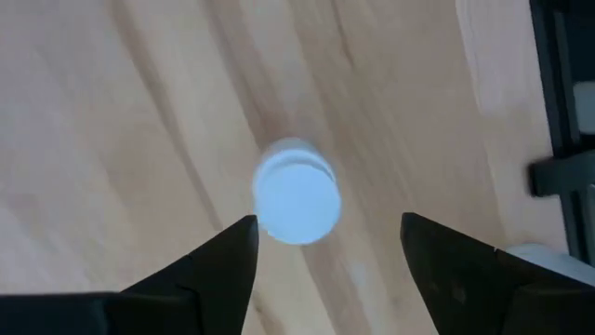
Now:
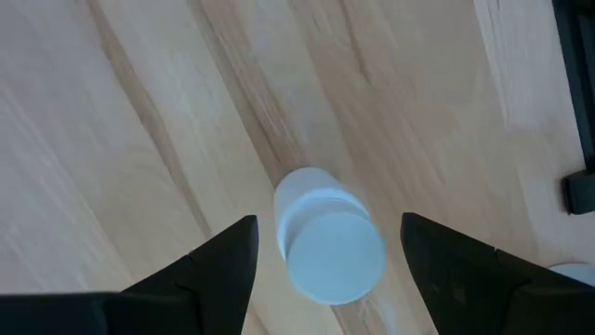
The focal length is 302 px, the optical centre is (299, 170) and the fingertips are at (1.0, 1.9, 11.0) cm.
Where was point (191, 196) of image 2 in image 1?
[186, 157]
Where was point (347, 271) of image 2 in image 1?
[307, 214]
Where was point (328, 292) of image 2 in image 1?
[293, 233]
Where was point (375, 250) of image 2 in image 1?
[330, 199]
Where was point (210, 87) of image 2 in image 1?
[211, 65]
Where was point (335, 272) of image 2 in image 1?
[297, 214]
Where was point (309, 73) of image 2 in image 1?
[298, 54]
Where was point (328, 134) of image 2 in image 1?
[312, 108]
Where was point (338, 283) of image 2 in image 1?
[299, 224]
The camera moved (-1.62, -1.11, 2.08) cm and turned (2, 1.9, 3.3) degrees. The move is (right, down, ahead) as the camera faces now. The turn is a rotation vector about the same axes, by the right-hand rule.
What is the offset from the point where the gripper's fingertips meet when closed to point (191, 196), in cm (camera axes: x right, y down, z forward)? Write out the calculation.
In image 1: (186, 157)
Lens distortion: small
Without the rotation = (186, 157) rotated by (-2, -1.9, -3.3) degrees = (174, 174)
Disparity in y = 174 - 196 = -22 px
Pixels from centre = 174 - 170 = 4 px
Depth = (focal length * move down - pixels from centre * move ahead) / disparity = (302 * (-1.11) - 4 * 2.08) / (-22) = (-335.22 - 8.32) / (-22) = -343.54 / (-22) = 15.6 cm
Right of the camera = (x - centre x) * depth / focal length = (191 - 299) * 15.6 / 302 = -5.6 cm
Down from the camera = (y - centre y) * depth / focal length = (196 - 170) * 15.6 / 302 = 1.3 cm
Offset = (right, down, depth) - fingertips = (-5.6, 1.3, 15.6) - (1.0, 1.9, 11.0) = (-6.6, -0.6, 4.6) cm
Between the fingers? no
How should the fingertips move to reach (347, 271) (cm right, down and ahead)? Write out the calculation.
In image 1: (307, 214)
Lens distortion: small
Without the rotation = (307, 214) rotated by (-2, -1.9, -3.3) degrees = (300, 225)
Disparity in x = 300 - 347 = -47 px
Pixels from centre = 300 - 299 = 1 px
Depth = (focal length * move right - pixels from centre * move ahead) / disparity = (302 * (-1.62) - 1 * 2.08) / (-47) = (-489.24 - 2.08) / (-47) = -491.32 / (-47) = 10.5 cm
Right of the camera = (x - centre x) * depth / focal length = (347 - 299) * 10.5 / 302 = 1.7 cm
Down from the camera = (y - centre y) * depth / focal length = (271 - 170) * 10.5 / 302 = 3.5 cm
Offset = (right, down, depth) - fingertips = (1.7, 3.5, 10.5) - (1.0, 1.9, 11.0) = (0.7, 1.6, -0.5) cm
Between the fingers? maybe
